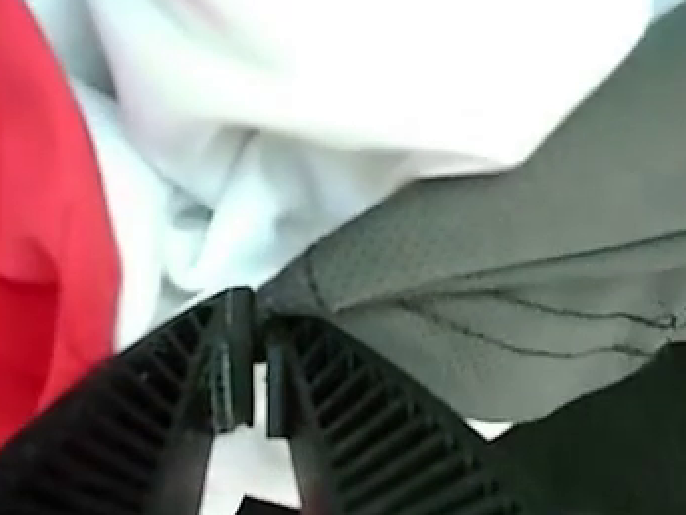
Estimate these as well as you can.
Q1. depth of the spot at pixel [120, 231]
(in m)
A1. 0.147 m.

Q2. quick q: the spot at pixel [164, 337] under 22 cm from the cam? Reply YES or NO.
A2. YES.

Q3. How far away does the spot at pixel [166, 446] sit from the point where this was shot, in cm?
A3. 10.3 cm.

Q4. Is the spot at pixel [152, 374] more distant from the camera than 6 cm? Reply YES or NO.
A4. YES.

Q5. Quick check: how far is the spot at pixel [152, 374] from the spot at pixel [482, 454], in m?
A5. 0.043 m.

